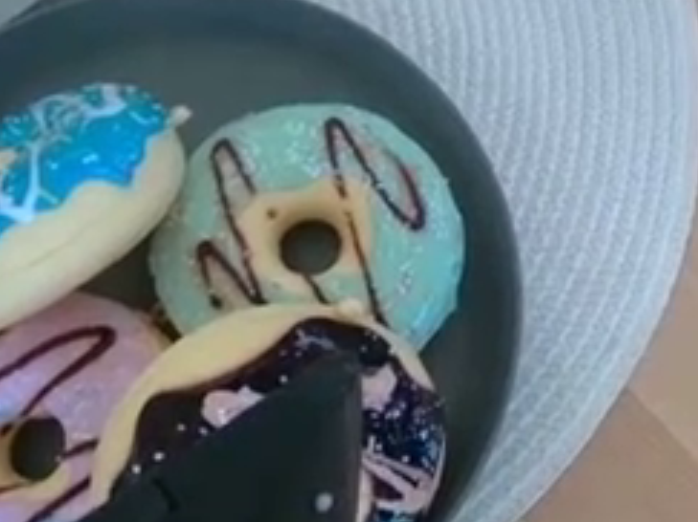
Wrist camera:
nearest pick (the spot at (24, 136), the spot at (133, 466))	the spot at (133, 466)
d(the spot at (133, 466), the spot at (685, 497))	5.8 inches
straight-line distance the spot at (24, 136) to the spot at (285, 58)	3.3 inches
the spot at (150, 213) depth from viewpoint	9.1 inches
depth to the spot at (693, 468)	9.8 inches
